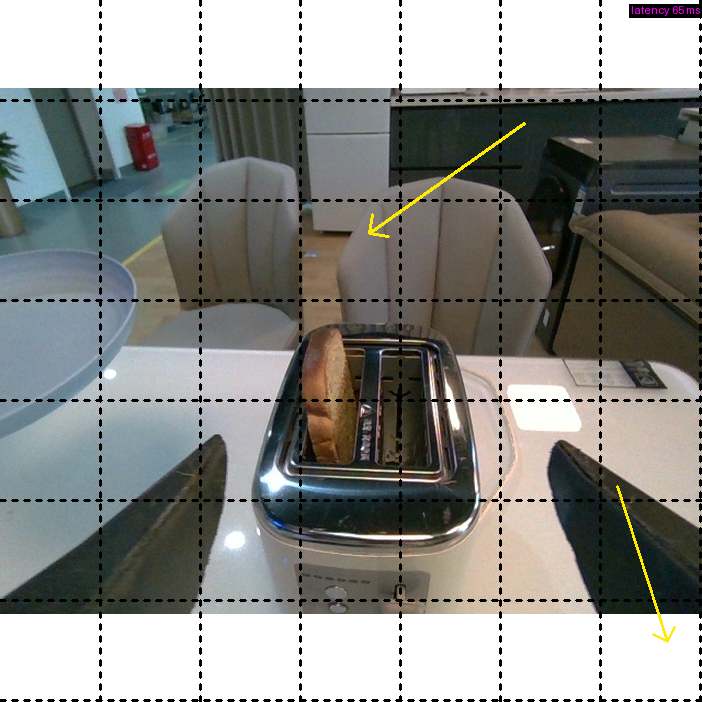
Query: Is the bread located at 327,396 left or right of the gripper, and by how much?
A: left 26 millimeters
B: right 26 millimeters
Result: A: left 26 millimeters
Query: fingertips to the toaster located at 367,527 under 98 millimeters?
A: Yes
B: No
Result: B: No
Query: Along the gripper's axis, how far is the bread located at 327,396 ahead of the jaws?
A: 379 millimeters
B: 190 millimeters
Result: B: 190 millimeters
